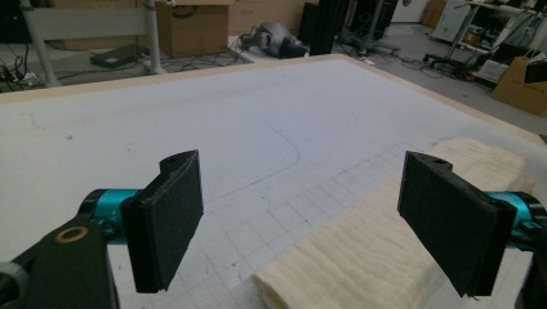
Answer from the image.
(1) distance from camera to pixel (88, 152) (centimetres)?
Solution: 24.9 centimetres.
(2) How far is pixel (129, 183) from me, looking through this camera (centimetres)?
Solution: 22.6 centimetres.
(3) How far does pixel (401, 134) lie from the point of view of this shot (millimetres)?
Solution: 360 millimetres.
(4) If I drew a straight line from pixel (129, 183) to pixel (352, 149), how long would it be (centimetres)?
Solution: 22.4 centimetres.
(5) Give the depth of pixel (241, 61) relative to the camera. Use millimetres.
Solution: 2391 millimetres.
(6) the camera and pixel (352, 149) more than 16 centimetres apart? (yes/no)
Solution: Yes.
